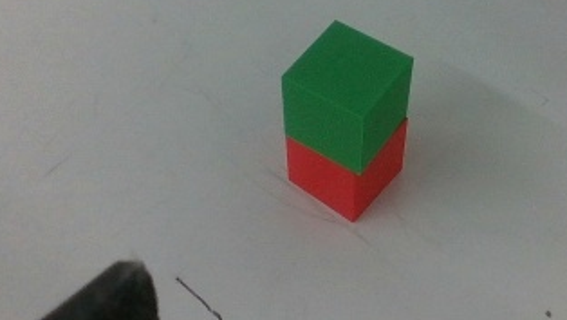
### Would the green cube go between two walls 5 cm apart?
No.

